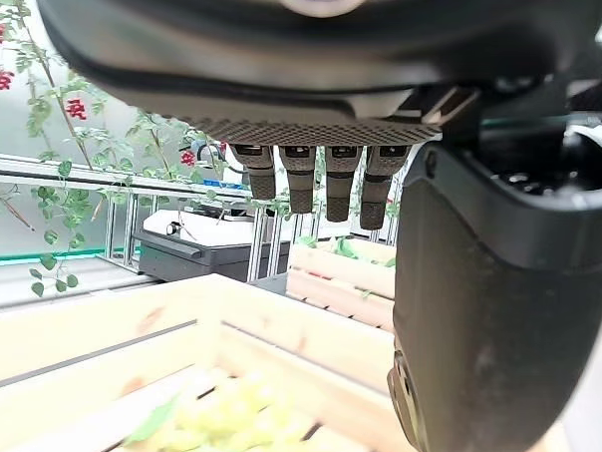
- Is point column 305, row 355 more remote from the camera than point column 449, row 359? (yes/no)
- yes
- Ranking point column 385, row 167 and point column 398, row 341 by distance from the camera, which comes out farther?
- point column 385, row 167
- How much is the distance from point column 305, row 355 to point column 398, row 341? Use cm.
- approximately 28.1 centimeters
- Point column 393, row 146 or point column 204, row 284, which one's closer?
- point column 393, row 146
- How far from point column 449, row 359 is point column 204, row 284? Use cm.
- approximately 39.5 centimeters
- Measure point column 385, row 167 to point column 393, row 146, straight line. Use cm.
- approximately 3.2 centimeters
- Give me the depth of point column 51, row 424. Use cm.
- approximately 29.1 centimeters
